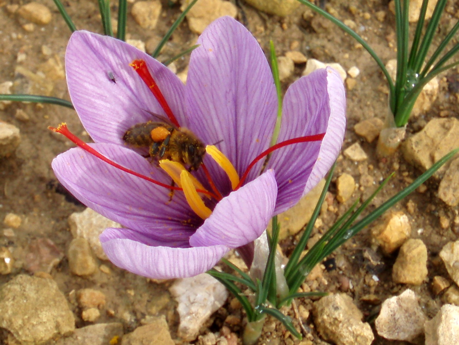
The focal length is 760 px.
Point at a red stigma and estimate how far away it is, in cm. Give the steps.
Location: (103, 157)
Opposite edges: (48, 127), (214, 196)
Span in the image = sqrt((214 - 48)^2 + (196 - 127)^2) = 180 px
Actual span: about 3.2 cm
Depth = focal length * actual span / span in the image = 760 * 3.2 / 180 = 13.5 cm
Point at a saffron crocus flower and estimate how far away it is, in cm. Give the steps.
Location: (213, 118)
Opposite edges: (54, 168), (344, 122)
Span in the image = sqrt((344 - 54)^2 + (168 - 122)^2) = 294 px
Actual span: about 5.4 cm
Depth = focal length * actual span / span in the image = 760 * 5.4 / 294 = 14.0 cm
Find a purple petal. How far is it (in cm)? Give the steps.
Location: (231, 95)
Opposite edges: (221, 18), (228, 191)
Span in the image = sqrt((228 - 221)^2 + (191 - 18)^2) = 173 px
Actual span: about 3.3 cm
Depth = focal length * actual span / span in the image = 760 * 3.3 / 173 = 14.5 cm
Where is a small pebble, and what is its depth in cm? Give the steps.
Location: (401, 317)
Opposite edges: (383, 336), (417, 297)
Span in the image = sqrt((417 - 383)^2 + (336 - 297)^2) = 52 px
Actual span: about 1.1 cm
Depth = focal length * actual span / span in the image = 760 * 1.1 / 52 = 16.1 cm
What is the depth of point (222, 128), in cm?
14.7
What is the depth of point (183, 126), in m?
0.15
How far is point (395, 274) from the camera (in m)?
0.17
